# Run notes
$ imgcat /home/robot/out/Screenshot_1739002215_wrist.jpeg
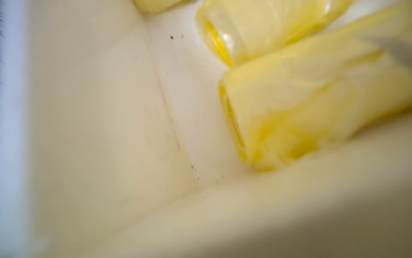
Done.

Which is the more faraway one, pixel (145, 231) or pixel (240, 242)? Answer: Pixel (145, 231), I'd say.
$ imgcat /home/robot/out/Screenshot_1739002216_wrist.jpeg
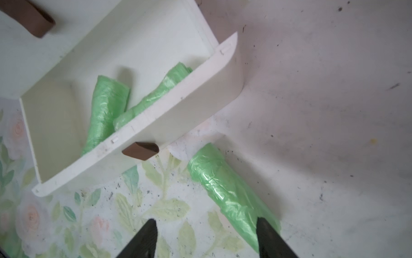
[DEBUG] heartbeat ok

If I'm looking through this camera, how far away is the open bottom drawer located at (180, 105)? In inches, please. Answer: About 5.3in from the camera.
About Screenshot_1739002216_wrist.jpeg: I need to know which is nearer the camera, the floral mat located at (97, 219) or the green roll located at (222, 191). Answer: It looks like the green roll is nearer.
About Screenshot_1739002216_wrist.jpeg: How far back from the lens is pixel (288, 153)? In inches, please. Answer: 6.5in from the camera.
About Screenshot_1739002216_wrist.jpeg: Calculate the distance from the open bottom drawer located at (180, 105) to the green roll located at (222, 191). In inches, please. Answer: Best guess: 3.4in.
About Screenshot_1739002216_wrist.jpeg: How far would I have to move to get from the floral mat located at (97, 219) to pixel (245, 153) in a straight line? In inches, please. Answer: Estimated: 10.0in.
